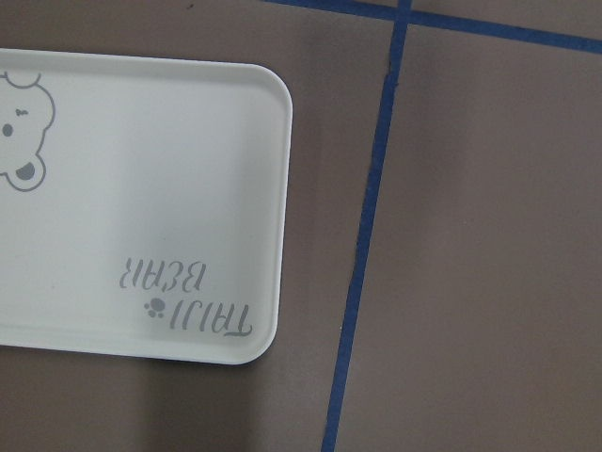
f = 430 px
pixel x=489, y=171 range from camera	33 centimetres.
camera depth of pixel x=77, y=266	34 centimetres.
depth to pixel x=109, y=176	33 centimetres.
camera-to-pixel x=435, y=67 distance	33 centimetres.
